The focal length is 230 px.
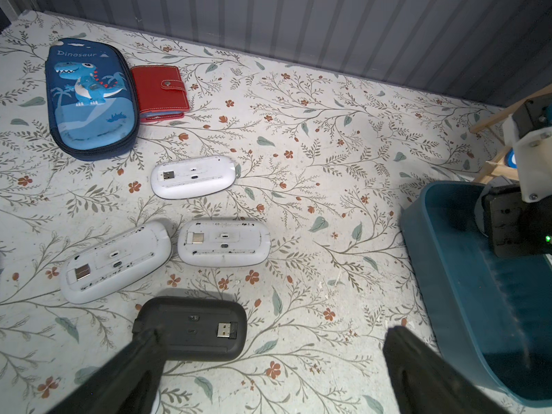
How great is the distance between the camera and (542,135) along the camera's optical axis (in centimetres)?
22.5

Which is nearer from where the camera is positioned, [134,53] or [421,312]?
[421,312]

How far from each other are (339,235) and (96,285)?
0.299 m

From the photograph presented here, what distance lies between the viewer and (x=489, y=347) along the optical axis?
0.306 m

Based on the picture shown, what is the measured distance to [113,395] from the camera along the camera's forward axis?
66 mm

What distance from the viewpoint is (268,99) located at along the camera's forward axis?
1.456 ft

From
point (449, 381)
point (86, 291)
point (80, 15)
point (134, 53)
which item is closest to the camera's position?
point (449, 381)

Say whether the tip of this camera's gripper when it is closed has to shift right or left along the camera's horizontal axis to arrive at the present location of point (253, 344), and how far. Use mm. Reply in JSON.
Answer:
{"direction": "left", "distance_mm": 24}

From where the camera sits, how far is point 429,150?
0.465 metres

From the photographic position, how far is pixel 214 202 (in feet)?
1.077

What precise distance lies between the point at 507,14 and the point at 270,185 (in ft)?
1.838

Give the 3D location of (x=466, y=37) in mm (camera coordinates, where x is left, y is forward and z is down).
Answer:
(-392, 484, -328)

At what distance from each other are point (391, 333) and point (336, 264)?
23.3 cm

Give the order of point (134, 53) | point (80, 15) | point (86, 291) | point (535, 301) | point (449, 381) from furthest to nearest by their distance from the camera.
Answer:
point (80, 15) > point (134, 53) > point (535, 301) > point (86, 291) > point (449, 381)

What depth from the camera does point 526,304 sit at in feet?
1.044

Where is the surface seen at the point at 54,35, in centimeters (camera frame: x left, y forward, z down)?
(39.6, 40.6, -28.6)

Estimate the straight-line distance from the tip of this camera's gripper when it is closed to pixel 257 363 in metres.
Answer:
0.193

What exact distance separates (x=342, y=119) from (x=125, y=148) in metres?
0.376

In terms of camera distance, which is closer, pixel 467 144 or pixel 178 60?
pixel 178 60

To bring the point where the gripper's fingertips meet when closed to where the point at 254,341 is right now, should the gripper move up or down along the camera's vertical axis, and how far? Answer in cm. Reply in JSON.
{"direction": "down", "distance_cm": 9.2}

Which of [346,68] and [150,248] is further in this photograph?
[346,68]

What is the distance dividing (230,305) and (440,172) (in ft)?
1.432

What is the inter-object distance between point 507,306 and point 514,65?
517 millimetres

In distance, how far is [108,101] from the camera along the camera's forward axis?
0.325 metres

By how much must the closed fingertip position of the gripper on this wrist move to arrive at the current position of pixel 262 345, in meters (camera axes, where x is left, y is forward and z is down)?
(0.014, 0.167, 0.096)

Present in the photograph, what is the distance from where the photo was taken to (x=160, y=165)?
0.312m

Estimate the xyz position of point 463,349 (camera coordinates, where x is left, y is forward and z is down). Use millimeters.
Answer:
(-199, 250, 141)
